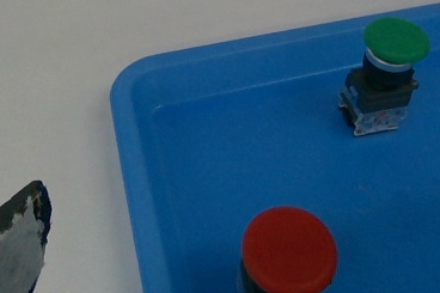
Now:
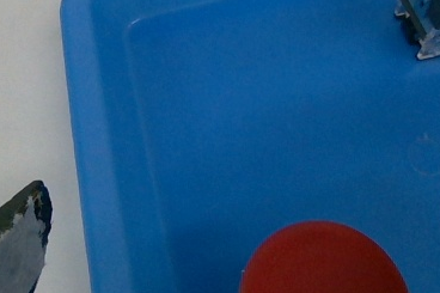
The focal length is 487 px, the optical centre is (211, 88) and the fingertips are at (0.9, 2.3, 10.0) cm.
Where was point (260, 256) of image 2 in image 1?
[252, 226]
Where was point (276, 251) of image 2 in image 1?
[264, 222]
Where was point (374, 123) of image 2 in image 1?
[326, 177]
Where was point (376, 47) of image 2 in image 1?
[326, 127]
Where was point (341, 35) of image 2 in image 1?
[302, 119]
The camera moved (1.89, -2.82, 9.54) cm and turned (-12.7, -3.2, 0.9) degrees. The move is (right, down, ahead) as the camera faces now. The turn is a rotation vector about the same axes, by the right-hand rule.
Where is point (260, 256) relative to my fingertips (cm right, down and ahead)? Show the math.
In image 1: (252, 226)
Lens distortion: small
Corrected for the turn = (252, 226) rotated by (12.7, 3.2, -0.9) degrees = (279, 114)
Parallax in y = 114 - 256 = -142 px
Pixels from centre = 114 - 88 = 26 px
Depth = (focal length × move down - pixels from centre × move ahead) / parallax = (487 × (-2.82) - 26 × 9.54) / (-142) = (-1373.34 - 248.04) / (-142) = -1621.38 / (-142) = 11.4 cm
Right of the camera = (x - centre x) × depth / focal length = (260 - 211) × 11.4 / 487 = 1.1 cm
Down from the camera = (y - centre y) × depth / focal length = (256 - 88) × 11.4 / 487 = 3.9 cm
From the fingertips = (right, down, depth) - fingertips = (1.1, 3.9, 11.4) - (0.9, 2.3, 10.0) = (0.2, 1.6, 1.4) cm
Would closing now pinch that exact spot? no
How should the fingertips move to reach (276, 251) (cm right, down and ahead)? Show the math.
In image 1: (264, 222)
Lens distortion: small
Corrected for the turn = (264, 222) rotated by (12.7, 3.2, -0.9) degrees = (291, 110)
Parallax in y = 110 - 251 = -141 px
Pixels from centre = 110 - 88 = 22 px
Depth = (focal length × move down - pixels from centre × move ahead) / parallax = (487 × (-2.82) - 22 × 9.54) / (-141) = (-1373.34 - 209.88) / (-141) = -1583.22 / (-141) = 11.2 cm
Right of the camera = (x - centre x) × depth / focal length = (276 - 211) × 11.2 / 487 = 1.5 cm
Down from the camera = (y - centre y) × depth / focal length = (251 - 88) × 11.2 / 487 = 3.7 cm
From the fingertips = (right, down, depth) - fingertips = (1.5, 3.7, 11.2) - (0.9, 2.3, 10.0) = (0.6, 1.4, 1.2) cm
Would closing now pinch that exact spot? no
